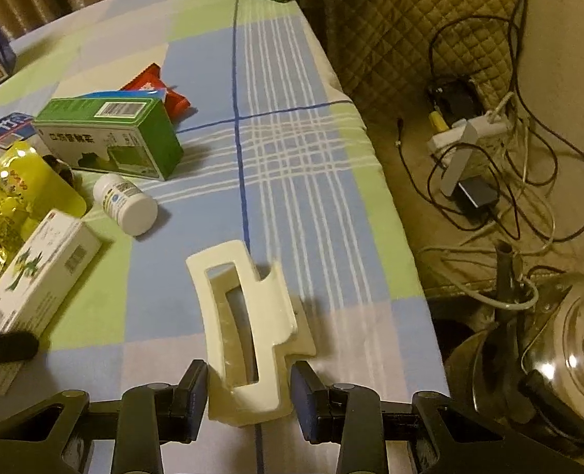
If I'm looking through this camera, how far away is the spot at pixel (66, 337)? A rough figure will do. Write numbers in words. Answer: Twenty centimetres.
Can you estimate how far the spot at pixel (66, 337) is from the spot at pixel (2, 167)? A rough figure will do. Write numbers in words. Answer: Fourteen centimetres.
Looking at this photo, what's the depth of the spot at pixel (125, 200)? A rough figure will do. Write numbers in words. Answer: Twenty-three centimetres.
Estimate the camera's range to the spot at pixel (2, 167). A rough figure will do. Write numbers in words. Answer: Twenty-two centimetres.
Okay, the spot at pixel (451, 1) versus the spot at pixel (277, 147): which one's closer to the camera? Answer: The spot at pixel (277, 147).
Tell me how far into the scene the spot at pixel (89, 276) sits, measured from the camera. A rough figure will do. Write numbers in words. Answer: Twenty-three centimetres.
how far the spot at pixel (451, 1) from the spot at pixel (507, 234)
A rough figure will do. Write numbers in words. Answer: Forty-two centimetres.
